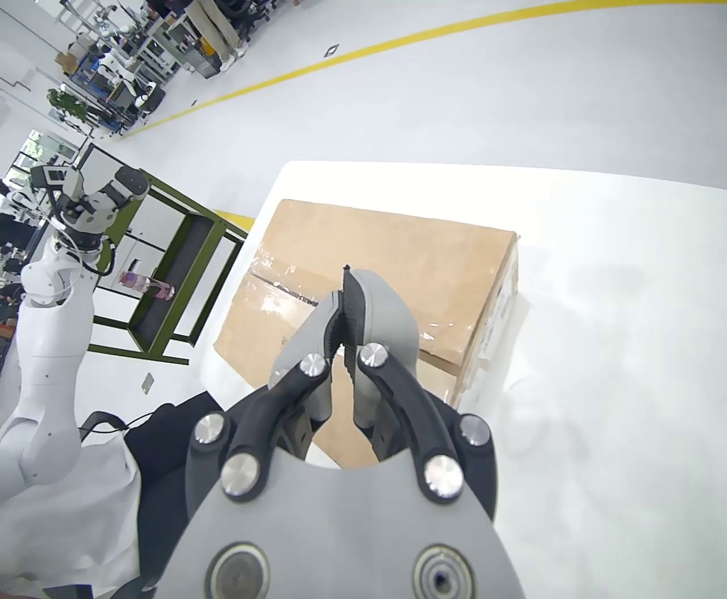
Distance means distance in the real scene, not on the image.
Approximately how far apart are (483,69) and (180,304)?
1828 mm

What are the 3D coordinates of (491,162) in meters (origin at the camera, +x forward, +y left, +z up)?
(1.120, -0.600, 0.546)

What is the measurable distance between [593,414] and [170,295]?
1366 millimetres

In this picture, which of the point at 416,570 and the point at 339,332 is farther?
the point at 339,332

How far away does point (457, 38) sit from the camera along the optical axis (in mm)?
1456

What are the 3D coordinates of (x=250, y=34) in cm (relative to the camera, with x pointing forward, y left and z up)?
(336.4, 131.1, 338.7)

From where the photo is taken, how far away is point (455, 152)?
1.23m

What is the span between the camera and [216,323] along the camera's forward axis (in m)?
0.65

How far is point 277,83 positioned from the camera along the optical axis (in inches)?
95.64

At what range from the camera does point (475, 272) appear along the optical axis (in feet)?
0.71

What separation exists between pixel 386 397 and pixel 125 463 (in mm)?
934

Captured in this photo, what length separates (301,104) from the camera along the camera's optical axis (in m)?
2.08

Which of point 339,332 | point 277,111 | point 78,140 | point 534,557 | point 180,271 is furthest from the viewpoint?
point 78,140

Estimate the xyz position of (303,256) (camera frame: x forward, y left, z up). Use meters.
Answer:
(0.332, 0.059, 0.041)

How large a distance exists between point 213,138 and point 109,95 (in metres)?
2.90

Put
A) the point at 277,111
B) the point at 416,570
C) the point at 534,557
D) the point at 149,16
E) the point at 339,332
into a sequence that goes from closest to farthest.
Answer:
the point at 416,570, the point at 339,332, the point at 534,557, the point at 277,111, the point at 149,16

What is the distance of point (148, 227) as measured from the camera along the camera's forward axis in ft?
4.78

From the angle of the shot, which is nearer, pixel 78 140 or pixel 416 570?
pixel 416 570

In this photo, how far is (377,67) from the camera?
1746mm

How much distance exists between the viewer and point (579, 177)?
33.5 centimetres

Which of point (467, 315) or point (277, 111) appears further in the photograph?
point (277, 111)

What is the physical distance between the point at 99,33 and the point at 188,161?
3.15m

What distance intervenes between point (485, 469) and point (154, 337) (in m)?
1.30
